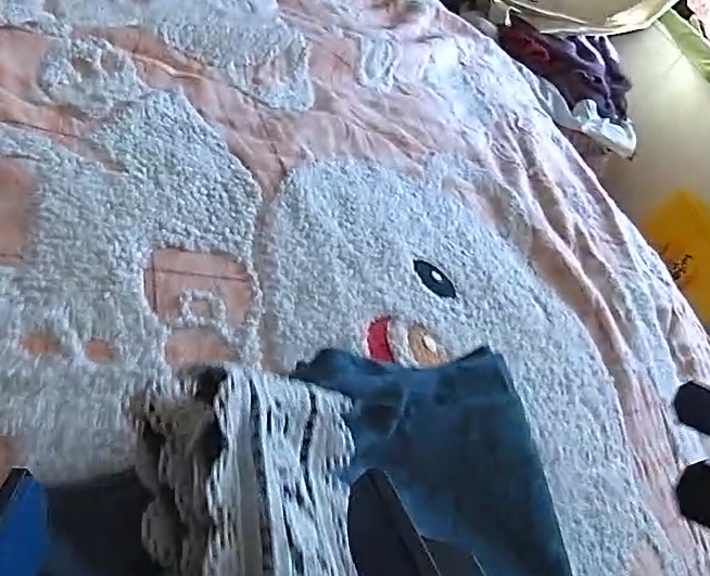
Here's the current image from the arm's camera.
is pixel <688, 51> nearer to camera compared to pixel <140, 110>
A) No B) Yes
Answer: A
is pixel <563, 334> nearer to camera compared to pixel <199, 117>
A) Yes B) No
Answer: B
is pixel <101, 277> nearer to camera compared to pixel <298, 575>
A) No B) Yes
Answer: A
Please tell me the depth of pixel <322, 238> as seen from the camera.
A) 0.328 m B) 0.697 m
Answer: A
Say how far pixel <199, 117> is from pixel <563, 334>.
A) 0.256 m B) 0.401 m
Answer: A
